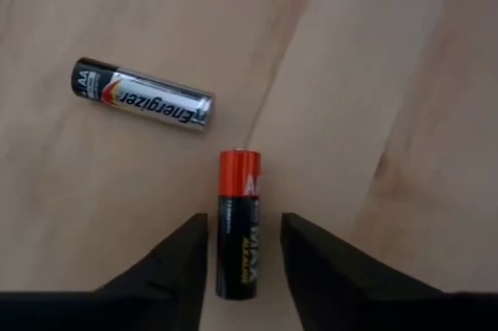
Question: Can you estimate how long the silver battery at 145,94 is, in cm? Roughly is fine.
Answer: Judging from the image, the silver battery at 145,94 is about 5cm long.

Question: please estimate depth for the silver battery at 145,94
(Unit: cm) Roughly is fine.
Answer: The range from the camera to the silver battery at 145,94 is 10cm.

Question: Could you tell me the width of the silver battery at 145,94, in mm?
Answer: The span of the silver battery at 145,94 from edge to edge is 13mm.

